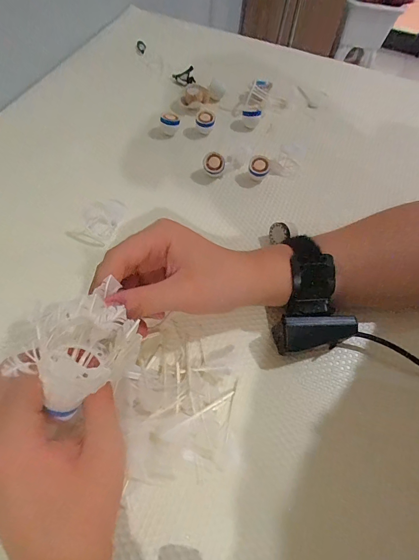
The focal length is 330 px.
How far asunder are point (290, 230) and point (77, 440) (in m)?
0.28

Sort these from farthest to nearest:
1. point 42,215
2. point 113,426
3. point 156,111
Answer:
point 156,111, point 42,215, point 113,426

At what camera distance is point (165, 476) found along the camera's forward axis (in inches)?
9.82

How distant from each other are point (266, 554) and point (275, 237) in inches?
10.83

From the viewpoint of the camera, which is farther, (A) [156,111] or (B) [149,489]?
(A) [156,111]

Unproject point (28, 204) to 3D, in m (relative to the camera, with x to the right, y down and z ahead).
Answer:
(-0.210, -0.087, 0.382)

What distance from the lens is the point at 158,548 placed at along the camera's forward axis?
23.1 centimetres

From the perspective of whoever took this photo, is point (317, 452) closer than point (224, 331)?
Yes

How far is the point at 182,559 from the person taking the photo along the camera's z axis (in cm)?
22.9

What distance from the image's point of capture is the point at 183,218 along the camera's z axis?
1.275 ft

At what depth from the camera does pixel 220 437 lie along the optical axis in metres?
0.27

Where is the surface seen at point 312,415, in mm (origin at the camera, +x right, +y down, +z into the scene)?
(88, 116, 282)

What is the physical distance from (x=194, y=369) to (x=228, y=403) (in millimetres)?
40

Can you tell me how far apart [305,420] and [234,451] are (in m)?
0.07

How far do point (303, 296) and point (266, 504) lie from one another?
166 millimetres

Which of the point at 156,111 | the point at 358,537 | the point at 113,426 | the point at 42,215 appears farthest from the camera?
the point at 156,111

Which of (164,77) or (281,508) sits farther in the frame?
(164,77)

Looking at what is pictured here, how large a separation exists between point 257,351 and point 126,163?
291 mm

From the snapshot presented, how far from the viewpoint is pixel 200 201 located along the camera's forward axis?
0.40 metres

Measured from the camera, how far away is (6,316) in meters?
0.31

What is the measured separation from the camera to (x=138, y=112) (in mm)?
506

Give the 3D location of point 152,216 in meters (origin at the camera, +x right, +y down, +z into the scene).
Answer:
(-0.066, -0.074, 0.383)

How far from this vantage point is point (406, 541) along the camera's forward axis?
0.25m
